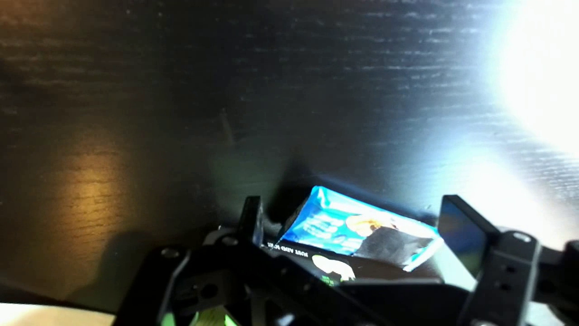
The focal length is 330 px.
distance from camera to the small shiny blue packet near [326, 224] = 19.9 cm.
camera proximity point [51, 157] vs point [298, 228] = Point [51, 157].
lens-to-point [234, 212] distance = 19.7 cm.
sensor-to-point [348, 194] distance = 21.3 cm.
